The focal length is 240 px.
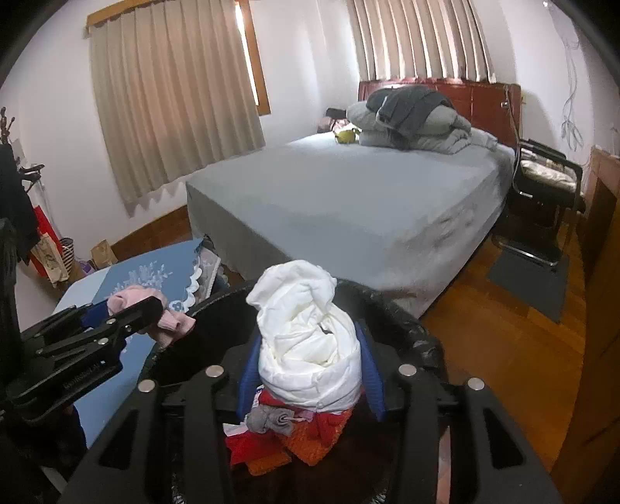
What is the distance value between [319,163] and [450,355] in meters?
1.030

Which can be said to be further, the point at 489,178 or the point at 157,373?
the point at 489,178

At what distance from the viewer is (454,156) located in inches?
40.12

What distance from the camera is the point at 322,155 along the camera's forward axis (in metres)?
1.288

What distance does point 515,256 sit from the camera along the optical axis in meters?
0.989

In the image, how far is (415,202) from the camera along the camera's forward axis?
611 millimetres

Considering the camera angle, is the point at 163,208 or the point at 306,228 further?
the point at 163,208

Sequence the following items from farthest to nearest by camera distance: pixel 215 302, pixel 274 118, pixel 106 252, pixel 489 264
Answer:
pixel 274 118, pixel 106 252, pixel 489 264, pixel 215 302

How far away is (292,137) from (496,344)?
2.772m

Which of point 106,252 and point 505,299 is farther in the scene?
point 106,252

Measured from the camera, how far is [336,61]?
2203mm

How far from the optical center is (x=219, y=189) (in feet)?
3.593

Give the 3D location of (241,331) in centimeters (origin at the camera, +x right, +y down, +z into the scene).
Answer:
(-10.2, 9.9, 33.4)

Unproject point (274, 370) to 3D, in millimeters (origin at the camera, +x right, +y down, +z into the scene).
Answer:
(-15, 45, 94)

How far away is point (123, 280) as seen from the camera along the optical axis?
0.453m

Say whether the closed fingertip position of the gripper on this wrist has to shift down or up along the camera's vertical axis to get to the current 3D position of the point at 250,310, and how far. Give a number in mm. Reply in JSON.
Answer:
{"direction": "down", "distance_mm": 30}

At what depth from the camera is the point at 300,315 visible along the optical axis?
4.29 inches

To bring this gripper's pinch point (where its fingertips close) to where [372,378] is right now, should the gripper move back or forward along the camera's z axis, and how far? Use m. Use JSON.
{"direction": "back", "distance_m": 0.048}

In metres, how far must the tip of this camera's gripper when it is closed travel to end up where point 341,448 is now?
0.217

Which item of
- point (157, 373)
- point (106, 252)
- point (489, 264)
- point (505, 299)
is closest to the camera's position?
point (157, 373)

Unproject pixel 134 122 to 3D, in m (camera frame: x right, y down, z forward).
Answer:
(-1.554, -1.246, 1.378)

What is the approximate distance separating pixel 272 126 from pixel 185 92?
108.6cm

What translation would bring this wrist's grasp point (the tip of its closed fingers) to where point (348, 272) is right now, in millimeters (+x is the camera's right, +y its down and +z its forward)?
(74, -21, 339)

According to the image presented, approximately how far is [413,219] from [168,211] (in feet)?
7.504

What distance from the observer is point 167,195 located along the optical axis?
77.26 inches

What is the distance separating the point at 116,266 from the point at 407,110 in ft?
4.739

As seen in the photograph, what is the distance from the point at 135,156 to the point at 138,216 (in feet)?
1.978
